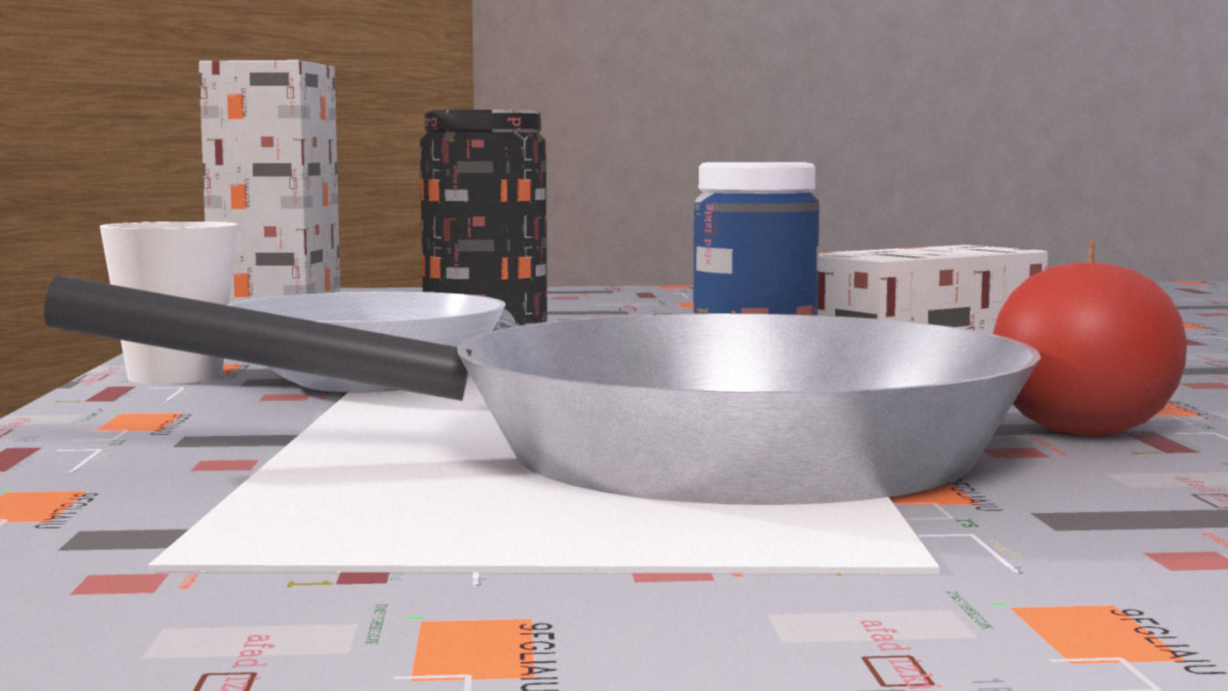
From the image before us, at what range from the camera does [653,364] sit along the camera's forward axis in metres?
0.717

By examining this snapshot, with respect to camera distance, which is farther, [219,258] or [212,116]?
[212,116]

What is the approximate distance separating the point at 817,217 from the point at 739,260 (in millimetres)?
51

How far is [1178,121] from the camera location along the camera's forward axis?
3.440 meters

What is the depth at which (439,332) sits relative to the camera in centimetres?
74.7

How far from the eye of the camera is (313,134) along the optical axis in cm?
94.1

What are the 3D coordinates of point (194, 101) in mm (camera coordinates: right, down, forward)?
(-1165, -678, 4079)

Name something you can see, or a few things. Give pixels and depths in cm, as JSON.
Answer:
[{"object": "box", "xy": [273, 173], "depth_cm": 92.3}, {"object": "jar", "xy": [756, 239], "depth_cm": 74.2}]

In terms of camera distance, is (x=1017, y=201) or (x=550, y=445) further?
(x=1017, y=201)

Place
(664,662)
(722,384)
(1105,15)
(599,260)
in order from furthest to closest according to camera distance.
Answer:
(599,260)
(1105,15)
(722,384)
(664,662)

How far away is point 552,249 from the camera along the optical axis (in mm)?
4748

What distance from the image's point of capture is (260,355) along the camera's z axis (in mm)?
601

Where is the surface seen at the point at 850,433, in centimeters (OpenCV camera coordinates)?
(8.3, 3.1, 51.4)

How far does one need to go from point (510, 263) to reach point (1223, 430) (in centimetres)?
48.0

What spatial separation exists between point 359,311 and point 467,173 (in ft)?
0.509

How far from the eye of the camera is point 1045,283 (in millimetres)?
651

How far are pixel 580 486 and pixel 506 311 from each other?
36.3 cm

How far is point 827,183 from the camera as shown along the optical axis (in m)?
4.065
